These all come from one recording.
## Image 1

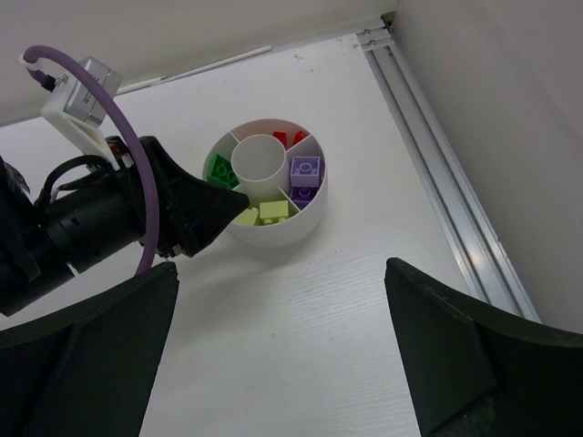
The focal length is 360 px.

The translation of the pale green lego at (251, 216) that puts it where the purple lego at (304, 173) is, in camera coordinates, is 5.9 cm right, 4.9 cm up and 1.1 cm forward.
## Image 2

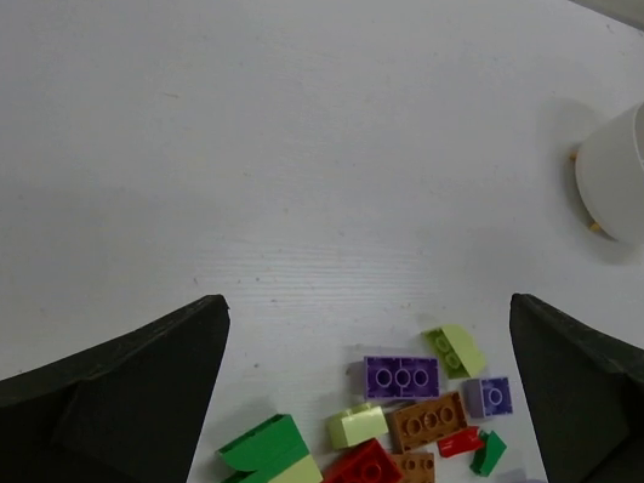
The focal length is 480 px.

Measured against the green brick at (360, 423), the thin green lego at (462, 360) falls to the right in the image.
